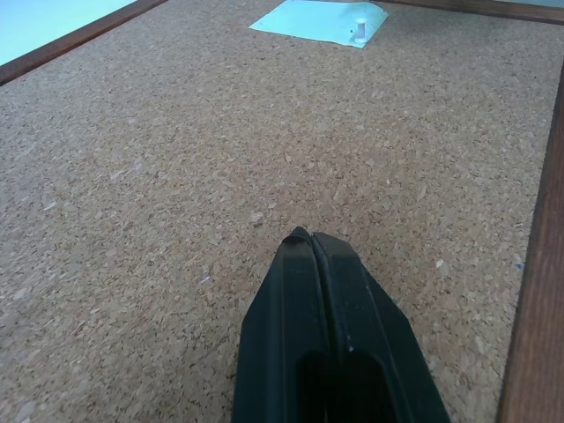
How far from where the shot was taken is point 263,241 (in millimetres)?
110

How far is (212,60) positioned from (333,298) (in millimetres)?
166

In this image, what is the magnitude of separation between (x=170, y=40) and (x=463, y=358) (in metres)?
0.224

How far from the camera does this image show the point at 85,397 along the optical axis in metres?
0.083

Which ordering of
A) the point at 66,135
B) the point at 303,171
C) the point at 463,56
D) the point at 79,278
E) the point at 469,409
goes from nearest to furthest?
1. the point at 469,409
2. the point at 79,278
3. the point at 303,171
4. the point at 66,135
5. the point at 463,56

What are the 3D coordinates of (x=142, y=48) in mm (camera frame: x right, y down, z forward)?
(-85, -100, 207)

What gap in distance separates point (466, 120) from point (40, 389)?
170 millimetres

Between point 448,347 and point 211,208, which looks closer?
point 448,347

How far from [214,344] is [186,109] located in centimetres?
11.3

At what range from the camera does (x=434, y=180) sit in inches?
4.81

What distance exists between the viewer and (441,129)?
140mm

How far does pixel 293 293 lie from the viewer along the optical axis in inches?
2.78

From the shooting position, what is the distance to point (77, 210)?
124 mm

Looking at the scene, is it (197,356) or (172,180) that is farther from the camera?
(172,180)

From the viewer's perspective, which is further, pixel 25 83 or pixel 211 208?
pixel 25 83

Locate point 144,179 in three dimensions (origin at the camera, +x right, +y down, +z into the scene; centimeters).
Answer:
(-5.3, -1.3, 13.2)

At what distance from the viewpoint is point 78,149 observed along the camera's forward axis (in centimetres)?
14.7

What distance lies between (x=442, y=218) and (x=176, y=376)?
91mm

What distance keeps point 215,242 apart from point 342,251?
0.143ft

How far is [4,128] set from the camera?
161 millimetres

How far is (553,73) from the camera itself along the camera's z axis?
0.161 metres

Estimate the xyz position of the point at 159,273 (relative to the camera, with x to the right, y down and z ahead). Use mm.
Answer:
(-37, 18, 104)

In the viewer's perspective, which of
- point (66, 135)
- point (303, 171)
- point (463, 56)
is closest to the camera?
point (303, 171)
